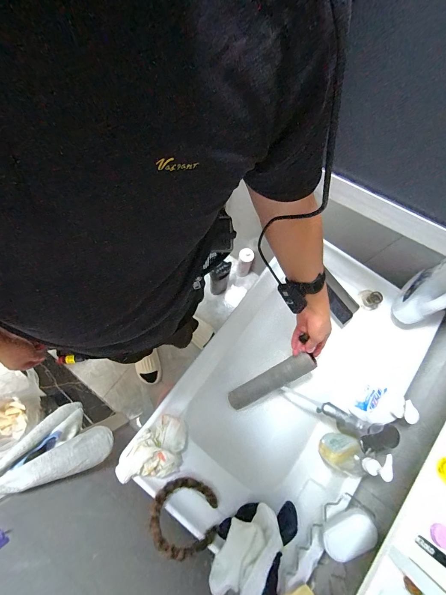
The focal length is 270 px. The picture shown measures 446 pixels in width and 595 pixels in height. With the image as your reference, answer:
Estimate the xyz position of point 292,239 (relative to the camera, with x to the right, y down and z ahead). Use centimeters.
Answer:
(11.7, -9.8, 45.9)

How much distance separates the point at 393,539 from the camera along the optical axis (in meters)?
0.34

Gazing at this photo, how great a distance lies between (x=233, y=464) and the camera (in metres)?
0.69

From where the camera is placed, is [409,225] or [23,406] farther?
[23,406]

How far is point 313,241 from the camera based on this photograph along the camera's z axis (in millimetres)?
475

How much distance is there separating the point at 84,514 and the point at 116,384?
2.591 ft

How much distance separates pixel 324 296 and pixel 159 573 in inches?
30.31

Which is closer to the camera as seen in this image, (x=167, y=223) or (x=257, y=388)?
(x=167, y=223)

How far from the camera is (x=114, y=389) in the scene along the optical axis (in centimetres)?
141.8

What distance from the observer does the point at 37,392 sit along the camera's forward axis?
1253mm

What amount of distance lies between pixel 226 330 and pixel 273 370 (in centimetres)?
17.8

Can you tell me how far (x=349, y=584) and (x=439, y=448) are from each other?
0.32 meters

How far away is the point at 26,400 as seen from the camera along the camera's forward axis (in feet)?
3.81

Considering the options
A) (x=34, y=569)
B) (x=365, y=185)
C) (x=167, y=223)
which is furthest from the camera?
(x=34, y=569)

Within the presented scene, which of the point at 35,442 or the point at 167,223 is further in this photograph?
the point at 35,442

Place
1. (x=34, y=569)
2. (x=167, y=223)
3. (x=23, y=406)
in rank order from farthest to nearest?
(x=23, y=406) > (x=34, y=569) > (x=167, y=223)

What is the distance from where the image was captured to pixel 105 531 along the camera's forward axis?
667 mm

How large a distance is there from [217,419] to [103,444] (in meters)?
0.36

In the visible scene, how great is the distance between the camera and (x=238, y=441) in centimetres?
72.7

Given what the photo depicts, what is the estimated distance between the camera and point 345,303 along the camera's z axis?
0.79 meters

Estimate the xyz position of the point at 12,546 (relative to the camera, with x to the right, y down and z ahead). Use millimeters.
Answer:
(-372, 440, 482)

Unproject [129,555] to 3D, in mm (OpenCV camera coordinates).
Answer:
(-224, 618, 653)

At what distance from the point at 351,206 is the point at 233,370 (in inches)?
21.35
